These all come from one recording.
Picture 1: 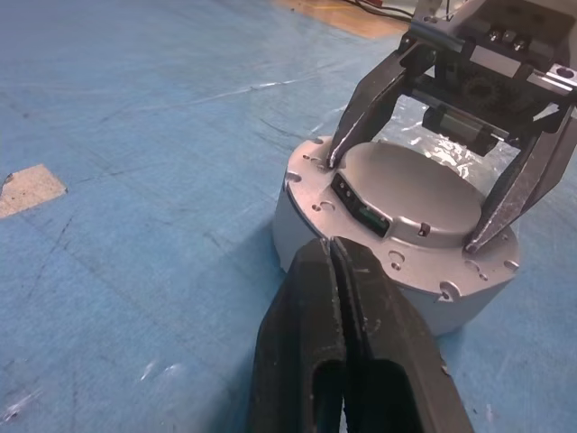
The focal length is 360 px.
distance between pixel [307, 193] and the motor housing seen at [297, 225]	1.2 centimeters
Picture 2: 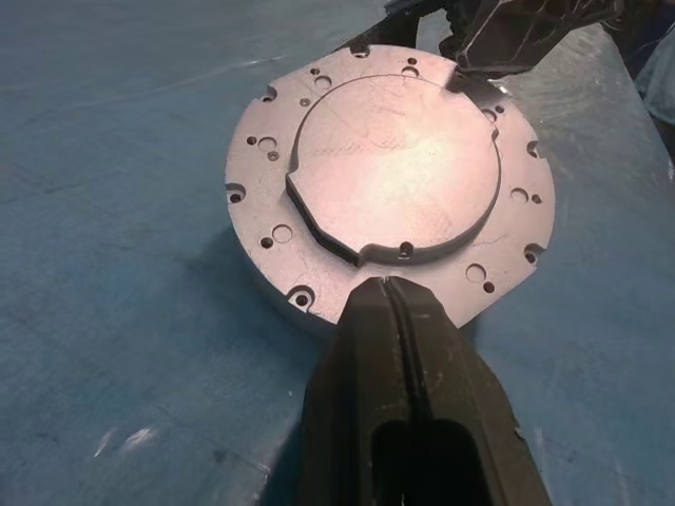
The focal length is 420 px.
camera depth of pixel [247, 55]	28.8 centimeters
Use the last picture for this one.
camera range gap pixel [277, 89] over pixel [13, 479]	4.4 centimeters
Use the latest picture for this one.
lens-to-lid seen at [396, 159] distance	11.6 centimeters
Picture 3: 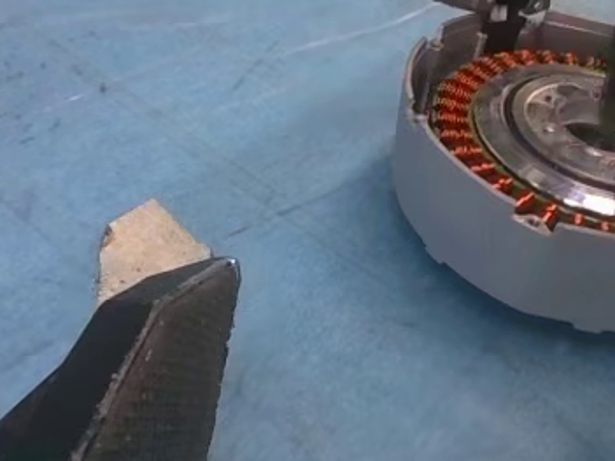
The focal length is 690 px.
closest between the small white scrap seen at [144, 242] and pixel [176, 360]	pixel [176, 360]
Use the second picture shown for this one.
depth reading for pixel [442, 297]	10.9 centimeters
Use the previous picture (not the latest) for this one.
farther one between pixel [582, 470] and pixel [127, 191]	pixel [127, 191]
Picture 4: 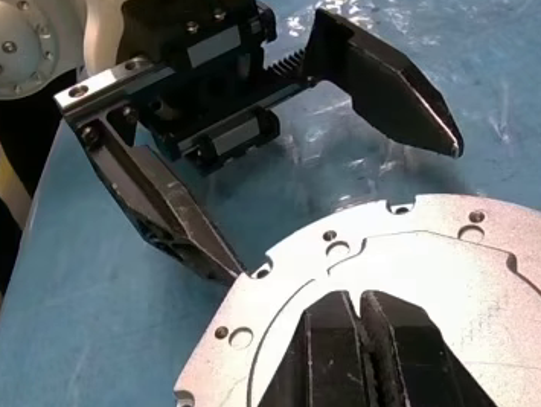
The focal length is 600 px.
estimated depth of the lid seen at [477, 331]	10.5 centimeters
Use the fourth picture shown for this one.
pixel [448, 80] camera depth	23.9 centimeters
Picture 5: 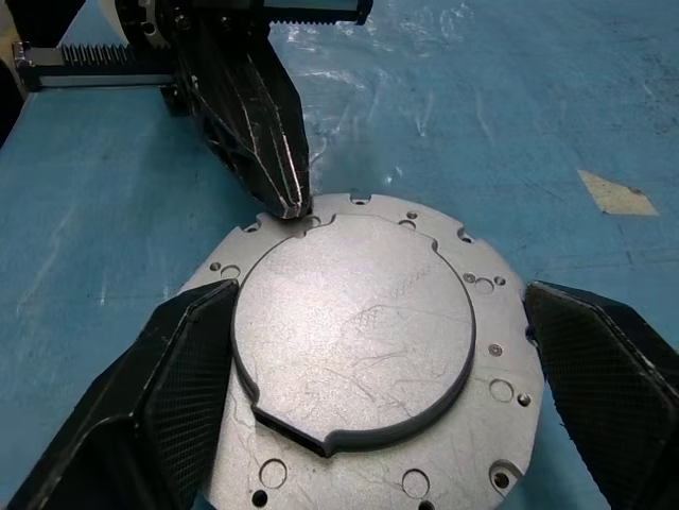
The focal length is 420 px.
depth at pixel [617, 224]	17.3 centimeters
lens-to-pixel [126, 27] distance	14.0 centimeters
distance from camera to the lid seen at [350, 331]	8.9 centimeters
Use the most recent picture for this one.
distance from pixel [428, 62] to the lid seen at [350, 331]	20.8 centimeters
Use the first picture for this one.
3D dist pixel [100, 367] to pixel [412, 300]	9.2 centimeters
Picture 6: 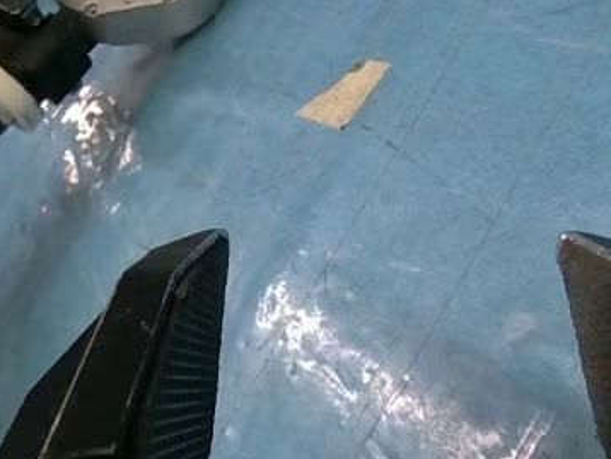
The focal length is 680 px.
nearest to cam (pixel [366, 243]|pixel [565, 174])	pixel [565, 174]
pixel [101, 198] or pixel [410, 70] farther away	pixel [101, 198]
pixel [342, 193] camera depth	18.6 centimeters
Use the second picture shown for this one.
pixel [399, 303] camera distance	8.3 centimeters
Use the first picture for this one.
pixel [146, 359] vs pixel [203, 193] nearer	pixel [146, 359]
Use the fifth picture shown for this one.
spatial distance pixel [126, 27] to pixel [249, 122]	6.4 centimeters
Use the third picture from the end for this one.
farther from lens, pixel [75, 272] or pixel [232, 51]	pixel [75, 272]
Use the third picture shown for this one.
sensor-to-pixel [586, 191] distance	12.9 centimeters
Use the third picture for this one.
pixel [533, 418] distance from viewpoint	12.6 centimeters
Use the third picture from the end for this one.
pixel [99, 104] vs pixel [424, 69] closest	pixel [99, 104]
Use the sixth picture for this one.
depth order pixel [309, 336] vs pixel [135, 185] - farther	pixel [135, 185]
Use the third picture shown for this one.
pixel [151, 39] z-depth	21.2 centimeters
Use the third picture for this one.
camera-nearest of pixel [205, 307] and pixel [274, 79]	pixel [205, 307]
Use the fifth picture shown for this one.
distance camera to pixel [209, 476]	7.6 centimeters
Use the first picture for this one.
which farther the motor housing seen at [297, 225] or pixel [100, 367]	the motor housing seen at [297, 225]
